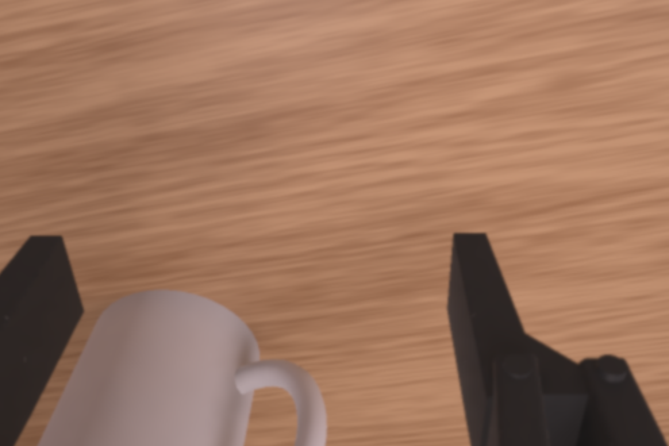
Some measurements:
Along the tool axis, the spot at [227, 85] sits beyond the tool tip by 3.2 inches.
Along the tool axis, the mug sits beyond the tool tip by 1.3 inches.
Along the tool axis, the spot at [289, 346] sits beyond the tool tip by 3.4 inches.
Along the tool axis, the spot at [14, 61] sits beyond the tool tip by 3.2 inches.
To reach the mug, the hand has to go left.
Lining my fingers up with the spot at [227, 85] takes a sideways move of 0.8 inches to the left.
